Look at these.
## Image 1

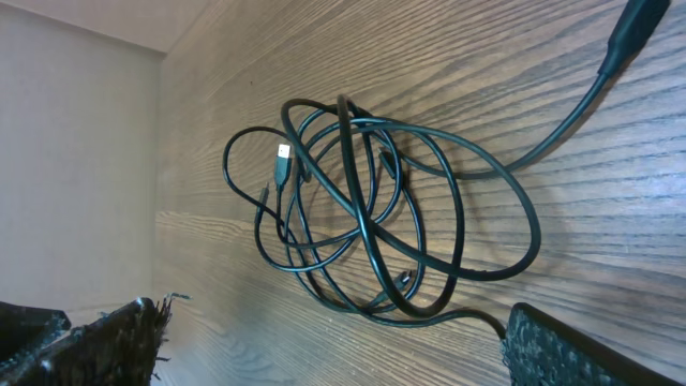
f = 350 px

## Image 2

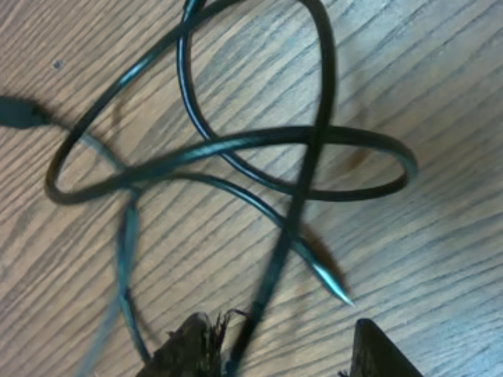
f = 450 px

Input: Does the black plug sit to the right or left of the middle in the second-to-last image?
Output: Right.
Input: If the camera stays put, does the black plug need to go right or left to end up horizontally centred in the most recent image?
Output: Right.
